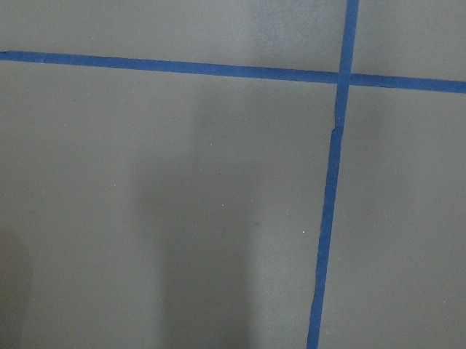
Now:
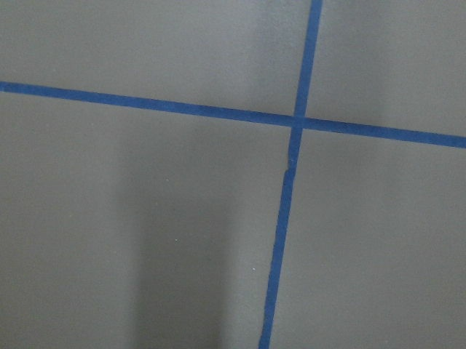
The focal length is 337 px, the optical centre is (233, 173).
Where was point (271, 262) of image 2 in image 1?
[321, 224]
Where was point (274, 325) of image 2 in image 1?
[326, 288]
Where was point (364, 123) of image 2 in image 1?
[413, 76]
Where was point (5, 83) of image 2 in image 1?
[44, 54]
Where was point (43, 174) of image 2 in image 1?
[85, 145]
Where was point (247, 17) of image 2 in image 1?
out of view
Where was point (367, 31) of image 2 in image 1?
out of view
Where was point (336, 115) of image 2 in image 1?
[383, 69]
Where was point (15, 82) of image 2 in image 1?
[54, 53]
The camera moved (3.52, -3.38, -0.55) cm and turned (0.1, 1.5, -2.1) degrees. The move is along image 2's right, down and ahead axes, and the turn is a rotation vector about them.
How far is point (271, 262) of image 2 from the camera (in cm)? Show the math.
In image 1: (321, 224)
Lens distortion: small
With the camera's turn undone = (321, 224) rotated by (-0.1, -1.5, 2.1) degrees = (310, 227)
Disparity in x = 310 − 271 = 39 px
Pixels from centre = 310 − 233 = 77 px
Depth = (focal length × move right − pixels from centre × move ahead) / disparity = (337 × 3.52 − 77 × (-0.55)) / 39 = (1186.24 − (-42.35)) / 39 = 1228.59 / 39 = 31.5 cm
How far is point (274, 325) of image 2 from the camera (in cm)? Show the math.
In image 1: (326, 288)
Lens distortion: small
With the camera's turn undone = (326, 288) rotated by (-0.1, -1.5, 2.1) degrees = (312, 291)
Disparity in x = 312 − 274 = 38 px
Pixels from centre = 312 − 233 = 79 px
Depth = (focal length × move right − pixels from centre × move ahead) / disparity = (337 × 3.52 − 79 × (-0.55)) / 38 = (1186.24 − (-43.45)) / 38 = 1229.69 / 38 = 32.4 cm
